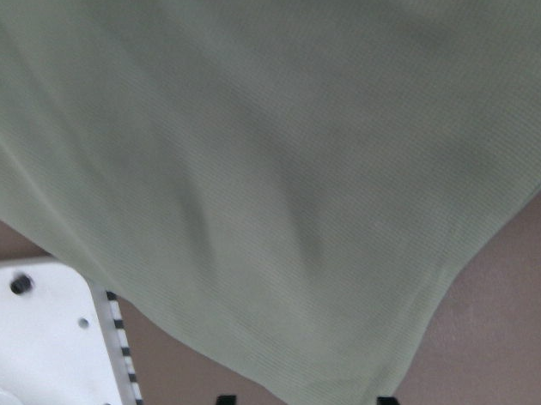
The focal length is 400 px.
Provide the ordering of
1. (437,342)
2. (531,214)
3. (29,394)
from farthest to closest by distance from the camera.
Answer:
1. (29,394)
2. (437,342)
3. (531,214)

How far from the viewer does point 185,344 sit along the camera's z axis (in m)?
0.241

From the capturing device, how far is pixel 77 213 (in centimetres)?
21.5

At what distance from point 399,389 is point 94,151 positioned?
0.716 feet

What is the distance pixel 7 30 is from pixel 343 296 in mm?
221

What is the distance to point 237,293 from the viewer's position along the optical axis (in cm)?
21.7

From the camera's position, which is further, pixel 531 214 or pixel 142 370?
pixel 142 370

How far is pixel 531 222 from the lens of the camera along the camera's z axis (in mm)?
200

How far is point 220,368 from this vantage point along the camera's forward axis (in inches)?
9.57

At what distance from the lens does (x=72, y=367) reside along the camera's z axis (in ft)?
0.836

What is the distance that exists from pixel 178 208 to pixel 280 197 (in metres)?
0.055

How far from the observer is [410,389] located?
0.752 ft

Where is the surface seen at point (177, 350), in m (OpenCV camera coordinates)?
(-0.057, 0.090, 0.243)

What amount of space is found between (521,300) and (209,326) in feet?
0.556

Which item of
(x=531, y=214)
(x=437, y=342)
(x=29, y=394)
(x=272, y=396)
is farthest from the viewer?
(x=29, y=394)

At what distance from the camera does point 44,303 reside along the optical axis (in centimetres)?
24.6

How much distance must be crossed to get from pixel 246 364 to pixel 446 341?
0.112 m

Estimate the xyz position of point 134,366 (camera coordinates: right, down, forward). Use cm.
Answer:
(-8.5, 10.3, 24.9)

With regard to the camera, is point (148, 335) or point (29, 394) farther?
point (29, 394)

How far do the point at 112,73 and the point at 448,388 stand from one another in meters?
0.251

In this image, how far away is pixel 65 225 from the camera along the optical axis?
0.218 m

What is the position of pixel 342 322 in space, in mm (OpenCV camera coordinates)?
(38, 64, 211)
